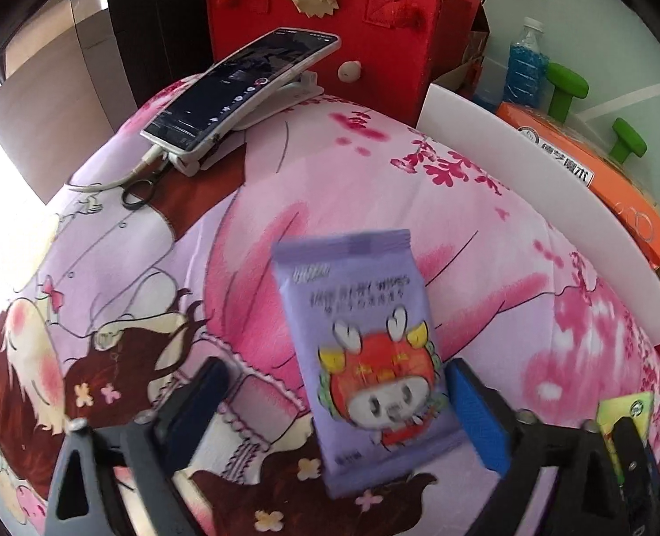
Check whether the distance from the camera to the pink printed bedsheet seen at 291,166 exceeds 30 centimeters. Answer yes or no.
no

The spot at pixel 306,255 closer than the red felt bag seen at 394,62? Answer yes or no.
yes

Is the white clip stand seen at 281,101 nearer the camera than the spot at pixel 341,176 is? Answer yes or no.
no

